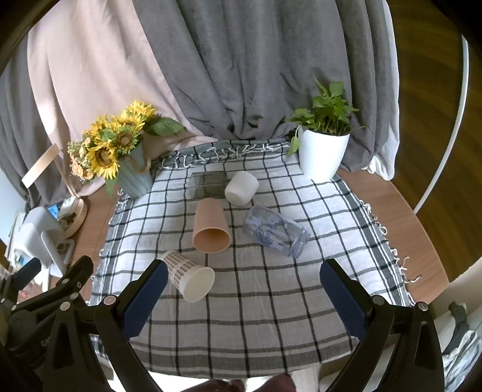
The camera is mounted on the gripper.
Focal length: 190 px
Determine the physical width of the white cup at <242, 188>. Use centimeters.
6.4
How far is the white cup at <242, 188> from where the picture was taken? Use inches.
16.5
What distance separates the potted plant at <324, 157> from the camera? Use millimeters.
423
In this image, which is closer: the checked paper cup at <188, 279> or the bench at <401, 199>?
checked paper cup
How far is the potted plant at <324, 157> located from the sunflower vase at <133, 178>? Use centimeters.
51.9
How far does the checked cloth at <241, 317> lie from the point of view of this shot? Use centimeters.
28.0
